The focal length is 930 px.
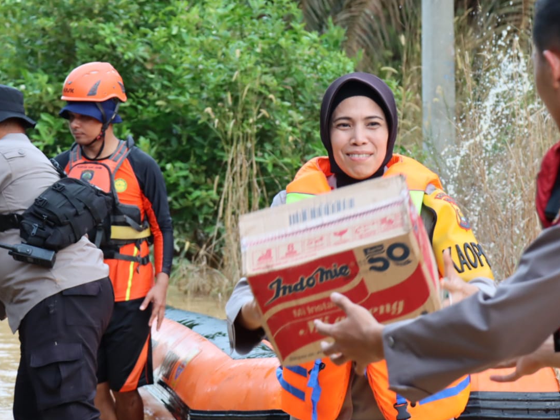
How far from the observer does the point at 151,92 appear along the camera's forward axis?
29.7 feet

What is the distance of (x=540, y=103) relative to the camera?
7153mm

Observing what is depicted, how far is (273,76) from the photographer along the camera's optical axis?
901 centimetres

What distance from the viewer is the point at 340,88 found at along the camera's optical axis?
10.2 ft

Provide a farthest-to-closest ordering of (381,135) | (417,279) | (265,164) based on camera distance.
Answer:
(265,164) > (381,135) > (417,279)

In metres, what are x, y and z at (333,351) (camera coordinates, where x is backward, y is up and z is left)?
(-2.14, -0.32, -0.12)

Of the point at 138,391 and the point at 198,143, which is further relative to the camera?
the point at 198,143

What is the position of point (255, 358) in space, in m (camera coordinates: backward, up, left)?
(-4.90, -0.78, 0.13)

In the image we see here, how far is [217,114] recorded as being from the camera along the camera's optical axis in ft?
28.6

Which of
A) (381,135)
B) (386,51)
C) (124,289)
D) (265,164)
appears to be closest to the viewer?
(381,135)

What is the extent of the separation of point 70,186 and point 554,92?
8.84 feet

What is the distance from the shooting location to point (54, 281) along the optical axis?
404 cm

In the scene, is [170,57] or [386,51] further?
[386,51]

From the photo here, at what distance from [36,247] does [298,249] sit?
2.15 m

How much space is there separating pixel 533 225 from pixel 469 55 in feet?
12.1

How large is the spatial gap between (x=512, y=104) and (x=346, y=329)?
531 centimetres

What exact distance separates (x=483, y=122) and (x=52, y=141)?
3794mm

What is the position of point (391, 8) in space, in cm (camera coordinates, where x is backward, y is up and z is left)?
(-1486, 322, -178)

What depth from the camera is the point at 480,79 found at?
25.9 ft

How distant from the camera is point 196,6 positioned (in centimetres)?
916

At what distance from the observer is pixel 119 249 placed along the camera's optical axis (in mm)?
5314

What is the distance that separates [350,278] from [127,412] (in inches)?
155

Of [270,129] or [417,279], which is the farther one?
[270,129]
